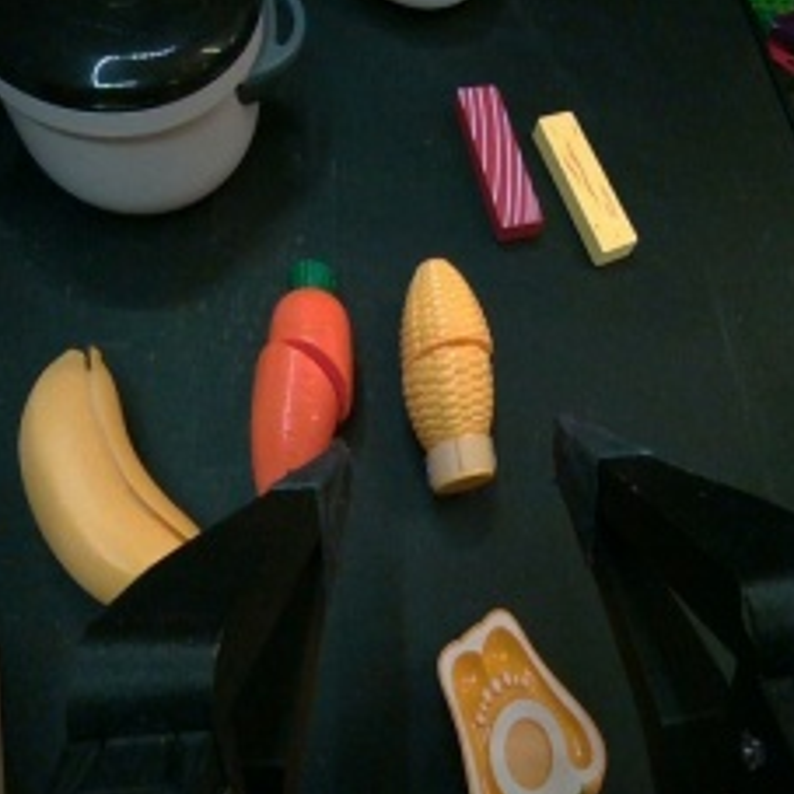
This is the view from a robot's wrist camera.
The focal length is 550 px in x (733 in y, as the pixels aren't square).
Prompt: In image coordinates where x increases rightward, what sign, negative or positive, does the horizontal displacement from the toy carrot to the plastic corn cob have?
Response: positive

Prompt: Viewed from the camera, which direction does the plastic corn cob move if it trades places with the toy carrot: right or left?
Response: left

